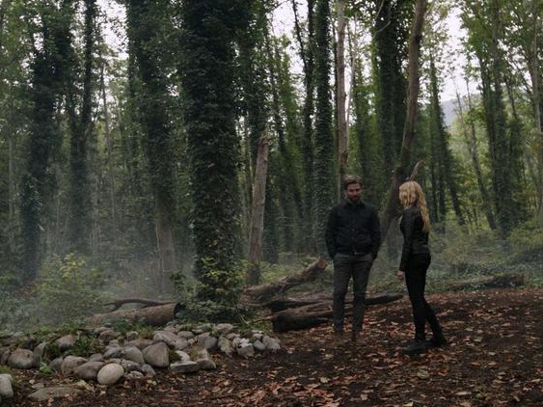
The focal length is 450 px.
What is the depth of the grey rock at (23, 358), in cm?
582.8
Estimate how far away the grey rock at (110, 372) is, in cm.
545.7
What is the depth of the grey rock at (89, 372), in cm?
560.0
